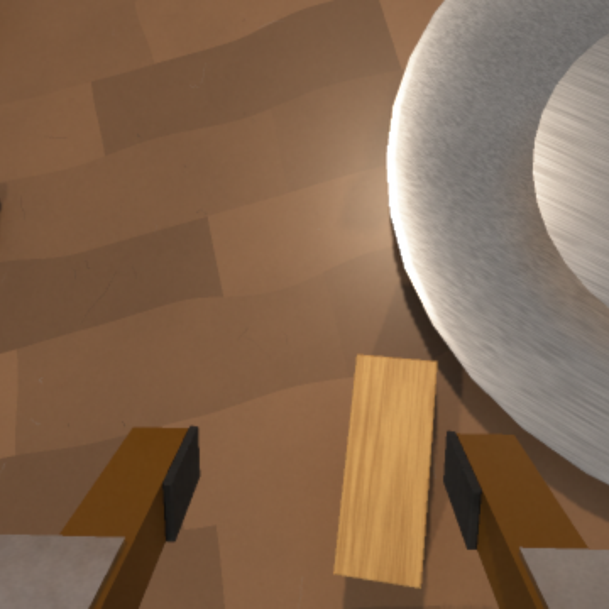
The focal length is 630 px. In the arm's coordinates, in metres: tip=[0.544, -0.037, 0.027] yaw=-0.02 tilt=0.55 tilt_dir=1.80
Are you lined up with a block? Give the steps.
Block: at (386, 471)
Where the gripper would land: (347, 462)
Error right in the picture ≈ 0.012 m
Error up in the picture ≈ -0.003 m
Picture right, in the arm's axes = (cos(yaw), sin(yaw)) = (cos(-0.02), sin(-0.02)) = (1.000, -0.020)
Picture up, in the arm's axes = (-sin(yaw), cos(yaw)) = (0.020, 1.000)
Move = error right * picture right + error up * picture up = 0.012 * (1.000, -0.020) + (-0.003) * (0.020, 1.000) = (0.012, -0.003) m
Target = tip + move = (0.544, -0.037) + (0.012, -0.003) = (0.556, -0.040) m
Distance to move = sqrt(0.012^2 + (-0.003)^2) = 0.012 m
Lined up (within 0.02 m)? 0.012 < 0.02, so yes
